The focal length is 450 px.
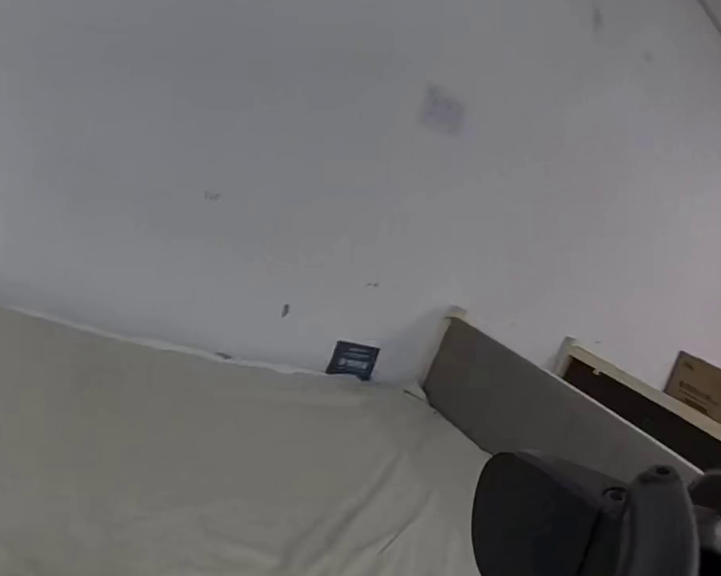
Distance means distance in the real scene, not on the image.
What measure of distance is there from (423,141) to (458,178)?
199mm

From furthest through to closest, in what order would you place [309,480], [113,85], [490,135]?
[490,135] > [113,85] > [309,480]

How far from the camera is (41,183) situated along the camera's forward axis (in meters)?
1.017

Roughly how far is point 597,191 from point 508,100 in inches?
27.43

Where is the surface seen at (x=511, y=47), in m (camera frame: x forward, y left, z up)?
(1.555, -0.642, 0.890)

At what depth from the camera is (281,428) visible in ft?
3.433

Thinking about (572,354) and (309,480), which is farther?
(572,354)

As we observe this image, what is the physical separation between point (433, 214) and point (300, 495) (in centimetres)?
107.3

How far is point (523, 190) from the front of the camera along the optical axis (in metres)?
1.746

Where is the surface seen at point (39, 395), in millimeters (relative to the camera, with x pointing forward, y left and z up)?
(715, 614, -235)

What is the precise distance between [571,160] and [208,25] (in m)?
1.563

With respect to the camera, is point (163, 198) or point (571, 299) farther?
point (571, 299)

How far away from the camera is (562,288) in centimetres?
200.1

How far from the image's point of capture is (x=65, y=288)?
1.127 metres

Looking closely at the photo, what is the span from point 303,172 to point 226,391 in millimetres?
690

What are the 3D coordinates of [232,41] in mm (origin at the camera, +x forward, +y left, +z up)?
(1139, 340, 722)

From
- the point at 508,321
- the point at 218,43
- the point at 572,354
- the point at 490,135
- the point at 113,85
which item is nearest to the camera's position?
the point at 113,85

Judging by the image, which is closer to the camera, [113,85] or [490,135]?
[113,85]

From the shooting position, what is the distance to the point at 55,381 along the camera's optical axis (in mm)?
785

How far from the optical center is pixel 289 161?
131.8 centimetres

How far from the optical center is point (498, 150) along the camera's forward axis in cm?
164.5

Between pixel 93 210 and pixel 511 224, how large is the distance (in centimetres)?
151.7

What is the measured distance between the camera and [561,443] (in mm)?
1085
